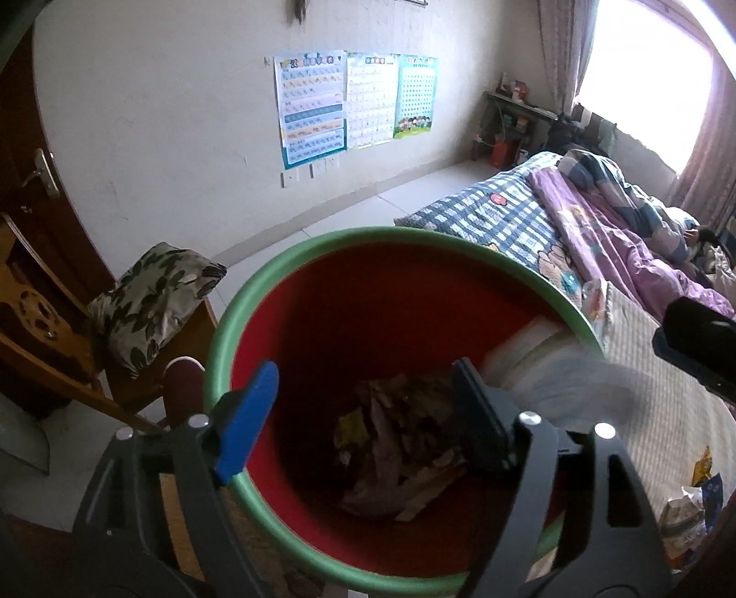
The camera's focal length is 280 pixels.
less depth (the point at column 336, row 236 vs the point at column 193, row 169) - The point at column 336, row 236.
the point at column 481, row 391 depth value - 84mm.
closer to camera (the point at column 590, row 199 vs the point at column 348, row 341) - The point at column 348, row 341.
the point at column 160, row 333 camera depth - 562mm.
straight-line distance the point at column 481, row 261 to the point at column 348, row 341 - 133mm.
